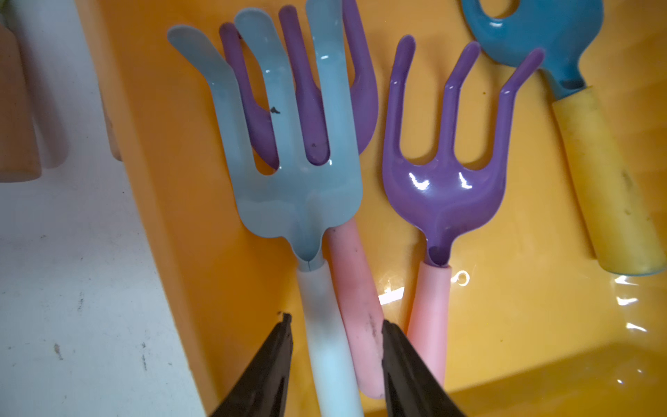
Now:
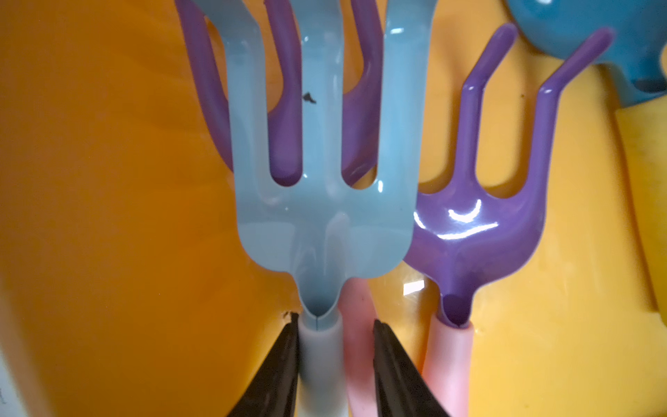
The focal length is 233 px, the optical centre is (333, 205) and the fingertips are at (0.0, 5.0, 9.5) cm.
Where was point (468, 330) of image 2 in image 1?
[447, 268]
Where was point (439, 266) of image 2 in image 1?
[427, 222]
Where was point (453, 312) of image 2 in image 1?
[436, 255]
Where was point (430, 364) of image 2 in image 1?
[419, 296]
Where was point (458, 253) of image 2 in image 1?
[441, 212]
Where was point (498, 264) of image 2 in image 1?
[471, 220]
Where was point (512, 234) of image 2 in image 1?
[482, 197]
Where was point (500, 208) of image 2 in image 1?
[473, 177]
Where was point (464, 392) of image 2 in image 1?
[445, 314]
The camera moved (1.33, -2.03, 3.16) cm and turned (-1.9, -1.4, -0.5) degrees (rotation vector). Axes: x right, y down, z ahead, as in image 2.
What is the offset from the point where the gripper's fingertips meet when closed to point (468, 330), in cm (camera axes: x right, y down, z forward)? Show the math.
Same point in image 1: (447, 268)
Lens distortion: small
Corrected for the turn = (447, 268) rotated by (1.9, 1.4, 0.5) degrees = (453, 262)
Shift in y = 262 − 330 = -68 px
Pixels from centre = 262 − 205 = 57 px
Depth = (focal length × move down − pixels from centre × move ahead) ÷ shift = (233 × (-2.03) − 57 × 3.16) ÷ (-68) = (-472.99 − 180.12) ÷ (-68) = -653.11 ÷ (-68) = 9.6 cm
Right of the camera ≈ 5.6 cm
Down from the camera ≈ 4.8 cm
From the fingertips = (right, down, depth) − fingertips = (5.6, 4.8, 9.6) − (0.0, 5.0, 9.5) = (5.6, -0.2, 0.1) cm
If I closed now, would that point be between the fingertips? no
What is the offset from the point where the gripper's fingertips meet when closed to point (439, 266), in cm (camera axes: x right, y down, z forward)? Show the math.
Same point in image 1: (427, 222)
Lens distortion: small
Corrected for the turn = (427, 222) rotated by (1.9, 1.4, 0.5) degrees = (433, 215)
Shift in y = 215 − 266 = -51 px
Pixels from centre = 215 − 205 = 10 px
Depth = (focal length × move down − pixels from centre × move ahead) ÷ shift = (233 × (-2.03) − 10 × 3.16) ÷ (-51) = (-472.99 − 31.6) ÷ (-51) = -504.59 ÷ (-51) = 9.9 cm
Right of the camera ≈ 4.5 cm
Down from the camera ≈ 2.4 cm
From the fingertips = (right, down, depth) − fingertips = (4.5, 2.4, 9.9) − (0.0, 5.0, 9.5) = (4.5, -2.6, 0.4) cm
If I closed now, would that point be between the fingertips? no
